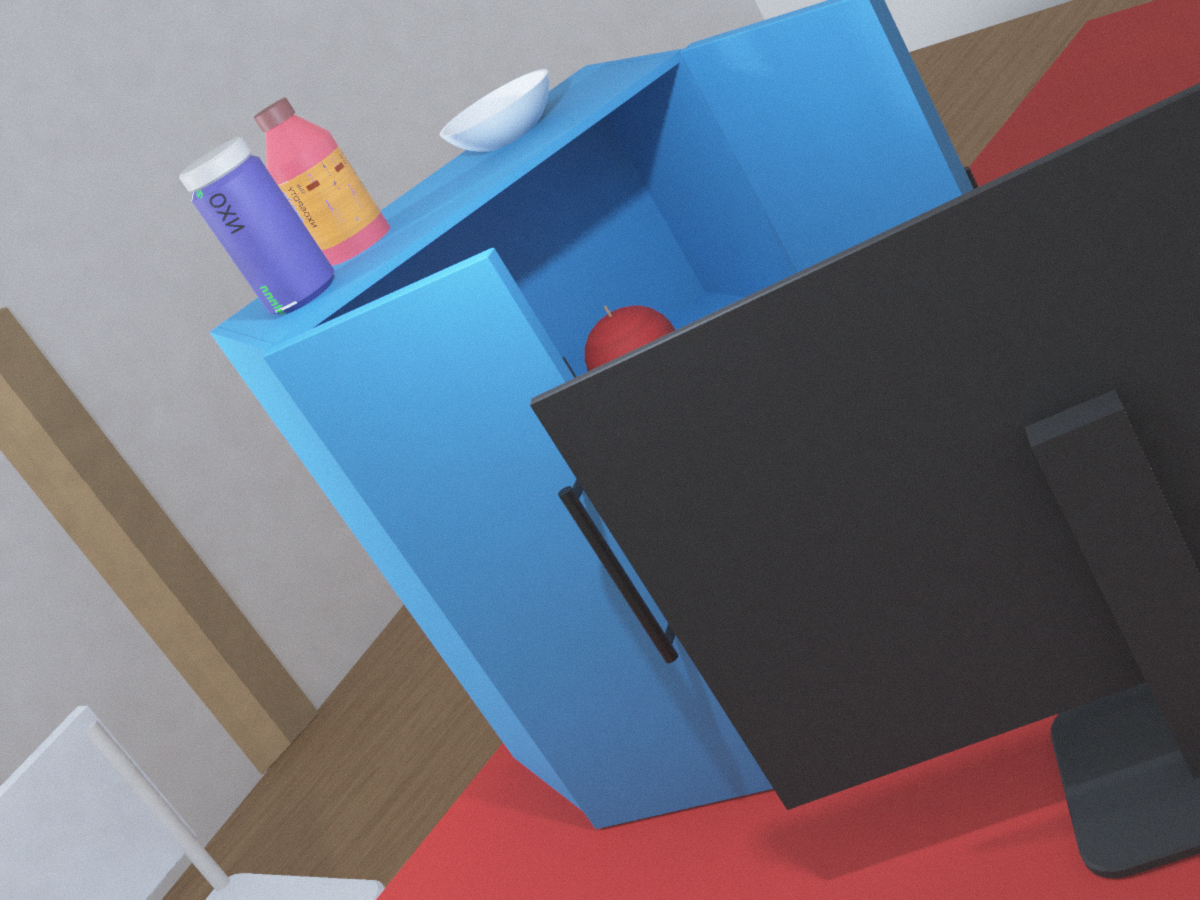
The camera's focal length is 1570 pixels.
**Question:** For the log: distance between the bottle at x=320, y=183 and the jar at x=258, y=227 (centimeters)?
**Answer:** About 8.2 cm

**Question:** Please report the distance between the lens and the bottle at x=320, y=183. Give it in centimeters.
**Answer:** About 121.9 cm

**Question:** Now find how far the surface at x=443, y=152 is from the bowl at x=503, y=121. Give it in centimeters.
**Answer:** About 349.2 cm

**Question:** Give me the range from the camera to the surface at x=119, y=314. Give it in centimeters.
**Answer:** About 377.8 cm

**Question:** Range to the surface at x=1186, y=759 (centimeters)?
**Answer:** About 99.8 cm

**Question:** What's the depth of the bowl at x=503, y=121 in this frame (centimeters)?
**Answer:** About 126.4 cm

